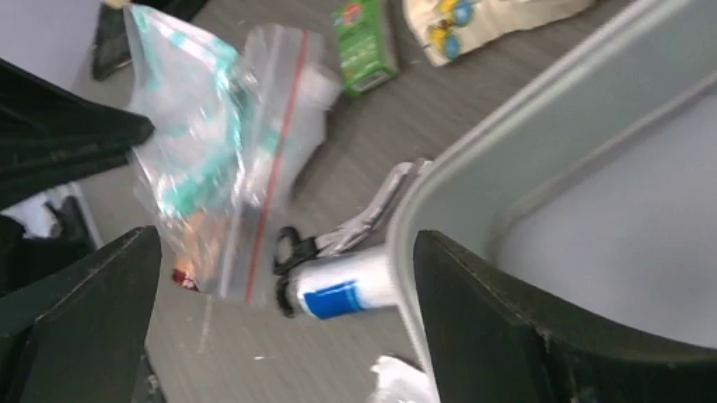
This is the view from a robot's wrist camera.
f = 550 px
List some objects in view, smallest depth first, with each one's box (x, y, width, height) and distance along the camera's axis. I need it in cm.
white plastic packet: [125, 6, 128, 229], 19.4 cm
metal scissors: [273, 158, 160, 118], 34.4 cm

